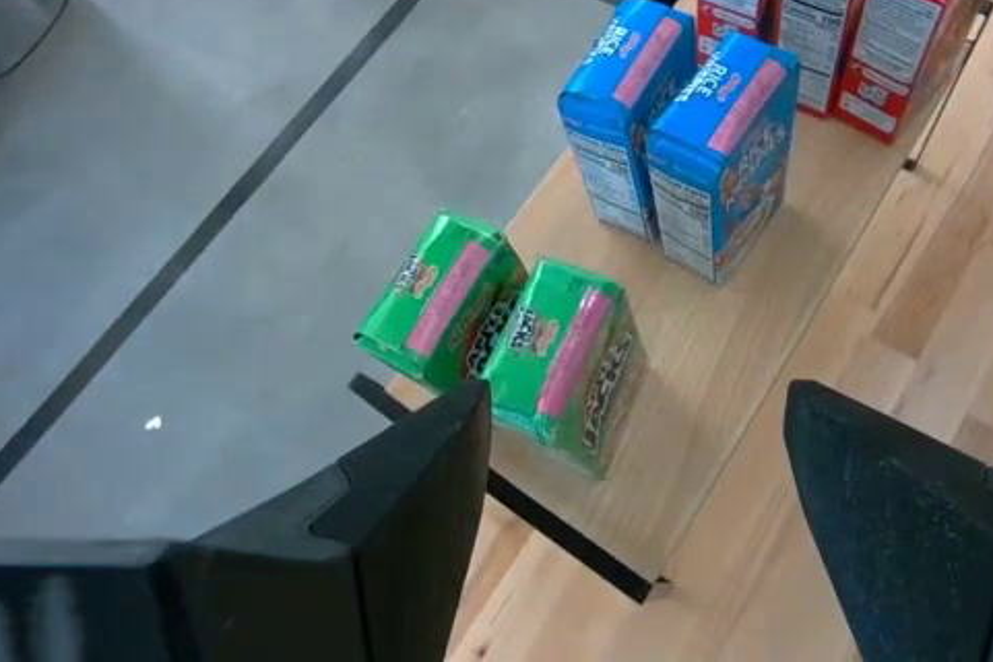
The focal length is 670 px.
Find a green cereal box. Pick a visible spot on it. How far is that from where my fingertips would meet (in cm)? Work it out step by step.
Where the fingertips would meet: pixel (648, 413), depth: about 11.0 cm
Green cereal box: pixel (432, 324), depth: about 28.8 cm
Ahead = object depth - fingertip depth = 28.8 - 11.0 = 17.8 cm
Right of the fingertips: about -7.6 cm
Down from the fingertips: about -0.7 cm
Total distance = sqrt(ahead^2 + right^2 + down^2) = sqrt(17.8^2 + (-7.6)^2 + (-0.7)^2) = 19.4 cm
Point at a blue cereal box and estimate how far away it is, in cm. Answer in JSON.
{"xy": [721, 135], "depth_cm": 29.7}
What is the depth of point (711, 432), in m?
0.37
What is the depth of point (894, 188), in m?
0.57
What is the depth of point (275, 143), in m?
1.90
